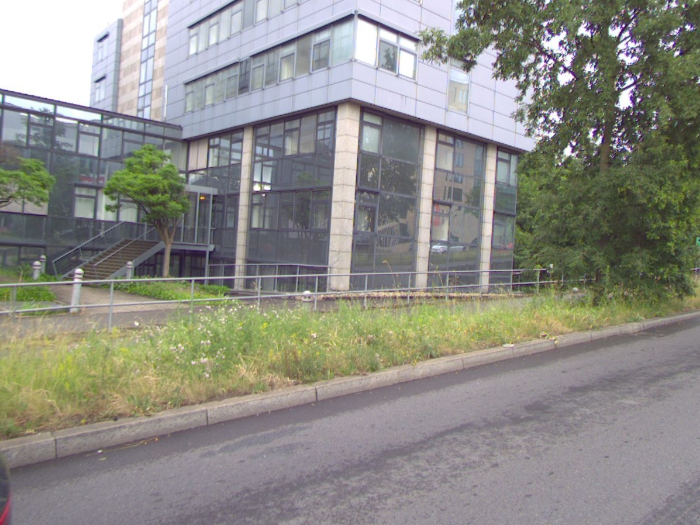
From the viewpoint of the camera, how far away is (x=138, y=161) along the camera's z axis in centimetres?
2612

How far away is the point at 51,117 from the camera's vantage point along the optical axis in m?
29.5

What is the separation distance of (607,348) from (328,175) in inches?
686

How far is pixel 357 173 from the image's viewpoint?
24.6m

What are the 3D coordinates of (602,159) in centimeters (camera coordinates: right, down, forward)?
(602, -238, 1439)

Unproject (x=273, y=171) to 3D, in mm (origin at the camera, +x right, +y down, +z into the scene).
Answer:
(-3703, -4283, 27903)

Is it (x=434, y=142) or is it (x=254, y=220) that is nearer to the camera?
(x=434, y=142)

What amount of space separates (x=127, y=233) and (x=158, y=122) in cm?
661

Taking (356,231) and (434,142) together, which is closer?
(356,231)

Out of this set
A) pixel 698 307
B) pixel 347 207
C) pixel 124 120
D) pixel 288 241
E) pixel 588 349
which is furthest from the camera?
pixel 124 120

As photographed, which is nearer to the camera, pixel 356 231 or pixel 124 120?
pixel 356 231

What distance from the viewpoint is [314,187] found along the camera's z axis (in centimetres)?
2549

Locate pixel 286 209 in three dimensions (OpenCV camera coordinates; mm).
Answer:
(-3409, -2710, 30752)

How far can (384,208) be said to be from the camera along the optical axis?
84.7 ft

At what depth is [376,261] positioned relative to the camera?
84.0 ft

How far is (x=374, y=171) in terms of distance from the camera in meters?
25.3

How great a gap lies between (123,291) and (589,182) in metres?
18.8

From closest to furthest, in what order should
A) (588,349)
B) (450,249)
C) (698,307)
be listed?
(588,349), (698,307), (450,249)

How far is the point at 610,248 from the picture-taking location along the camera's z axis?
13.0 meters

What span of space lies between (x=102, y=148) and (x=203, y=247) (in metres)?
11.9

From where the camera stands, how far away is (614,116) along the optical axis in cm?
1381

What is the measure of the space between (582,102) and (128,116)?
87.8ft

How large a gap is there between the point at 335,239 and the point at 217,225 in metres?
10.4
